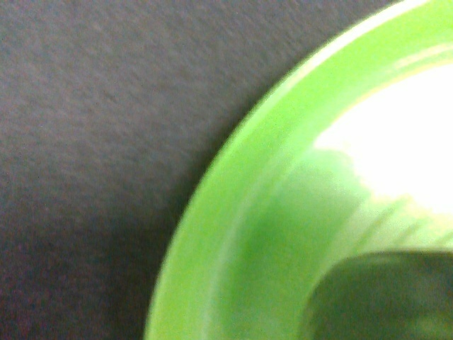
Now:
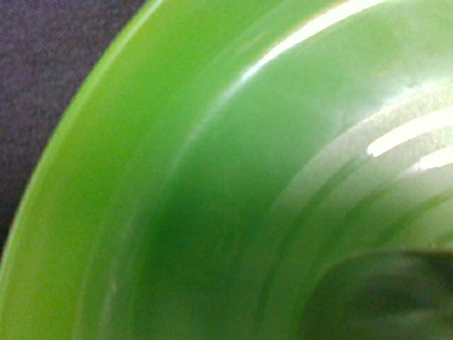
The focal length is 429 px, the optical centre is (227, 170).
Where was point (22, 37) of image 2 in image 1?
[145, 110]
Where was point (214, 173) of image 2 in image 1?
[292, 210]
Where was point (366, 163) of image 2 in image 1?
[408, 201]
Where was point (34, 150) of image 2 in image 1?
[155, 194]
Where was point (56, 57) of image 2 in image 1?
[171, 124]
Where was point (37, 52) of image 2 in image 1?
[157, 120]
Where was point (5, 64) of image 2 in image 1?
[132, 130]
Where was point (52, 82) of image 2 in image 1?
[168, 143]
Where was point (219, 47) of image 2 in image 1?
[300, 119]
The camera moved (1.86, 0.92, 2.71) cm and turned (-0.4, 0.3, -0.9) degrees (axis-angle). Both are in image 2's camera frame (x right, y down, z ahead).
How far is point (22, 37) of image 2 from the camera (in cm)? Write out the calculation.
Match in image 1: (145, 110)
Lens distortion: small
Without the rotation = (145, 110) rotated by (0.4, -0.3, 0.9) degrees = (144, 106)
Parallax in x = 144 - 22 = 122 px
Pixels from centre = 144 - 227 = -83 px
Depth = (focal length · move right - pixels from centre · move ahead) / parallax = (429 · 1.86 - (-83) · 2.71) / 122 = (797.94 - (-224.93)) / 122 = 1022.87 / 122 = 8.4 cm
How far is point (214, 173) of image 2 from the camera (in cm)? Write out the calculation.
Match in image 1: (292, 210)
Lens distortion: small
Without the rotation = (292, 210) rotated by (0.4, -0.3, 0.9) degrees = (289, 208)
Parallax in x = 289 - 214 = 75 px
Pixels from centre = 289 - 227 = 62 px
Depth = (focal length · move right - pixels from centre · move ahead) / parallax = (429 · 1.86 - 62 · 2.71) / 75 = (797.94 - 168.02) / 75 = 629.92 / 75 = 8.4 cm
